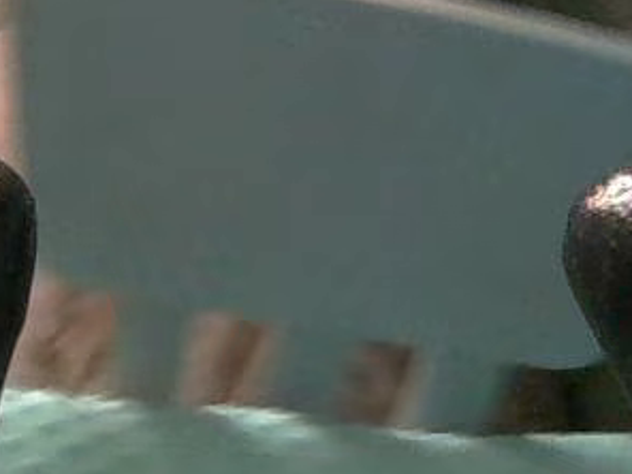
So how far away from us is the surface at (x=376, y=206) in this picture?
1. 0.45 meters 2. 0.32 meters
1

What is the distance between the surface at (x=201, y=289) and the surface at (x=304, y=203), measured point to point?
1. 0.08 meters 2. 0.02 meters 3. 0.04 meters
1

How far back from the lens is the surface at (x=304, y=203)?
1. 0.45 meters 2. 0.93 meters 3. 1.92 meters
1

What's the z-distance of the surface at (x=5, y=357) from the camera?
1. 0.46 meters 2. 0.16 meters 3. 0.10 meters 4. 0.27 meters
3

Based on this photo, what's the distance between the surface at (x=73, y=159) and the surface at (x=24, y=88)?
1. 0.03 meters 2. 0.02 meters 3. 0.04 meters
3

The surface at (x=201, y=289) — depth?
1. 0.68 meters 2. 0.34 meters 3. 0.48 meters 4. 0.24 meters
3

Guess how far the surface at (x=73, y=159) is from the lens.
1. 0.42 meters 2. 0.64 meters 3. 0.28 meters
1

